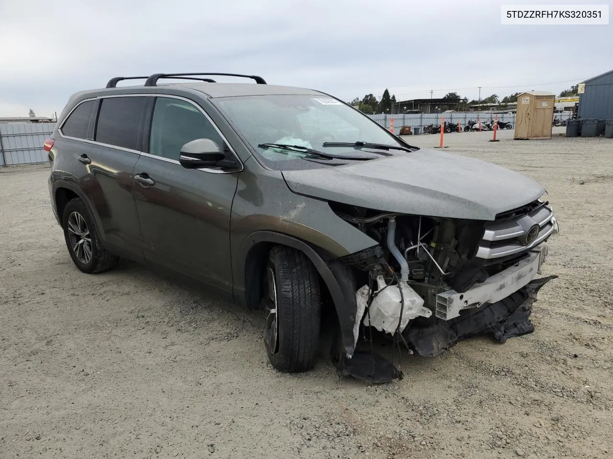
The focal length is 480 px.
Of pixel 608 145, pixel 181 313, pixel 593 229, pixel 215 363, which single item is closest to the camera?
pixel 215 363

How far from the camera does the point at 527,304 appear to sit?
3469mm

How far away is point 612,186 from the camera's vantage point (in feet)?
29.4

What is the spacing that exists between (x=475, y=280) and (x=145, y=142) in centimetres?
280

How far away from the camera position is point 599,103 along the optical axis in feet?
81.1

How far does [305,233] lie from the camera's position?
108 inches

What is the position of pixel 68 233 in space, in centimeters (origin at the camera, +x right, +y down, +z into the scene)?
(-259, 4, 523)

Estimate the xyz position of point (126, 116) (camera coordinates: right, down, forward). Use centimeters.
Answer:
(-161, -101, 429)

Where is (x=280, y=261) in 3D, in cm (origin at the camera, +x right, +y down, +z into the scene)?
(-16, 20, 295)

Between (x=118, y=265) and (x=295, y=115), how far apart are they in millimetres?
2881

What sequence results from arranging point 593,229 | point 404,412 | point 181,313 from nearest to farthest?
point 404,412 → point 181,313 → point 593,229

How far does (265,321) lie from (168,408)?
1.20m

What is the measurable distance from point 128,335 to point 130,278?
1343 mm

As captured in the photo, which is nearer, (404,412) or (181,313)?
(404,412)

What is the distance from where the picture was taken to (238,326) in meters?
3.85

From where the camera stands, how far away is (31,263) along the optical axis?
18.6ft

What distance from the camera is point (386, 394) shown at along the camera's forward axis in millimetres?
2887

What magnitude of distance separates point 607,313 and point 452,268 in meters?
1.89

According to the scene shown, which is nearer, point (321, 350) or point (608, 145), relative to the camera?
point (321, 350)

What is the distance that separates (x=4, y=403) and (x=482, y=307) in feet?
9.87

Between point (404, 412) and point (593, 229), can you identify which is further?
point (593, 229)

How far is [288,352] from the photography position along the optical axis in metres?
2.97

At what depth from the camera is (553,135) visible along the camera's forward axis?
86.8 ft
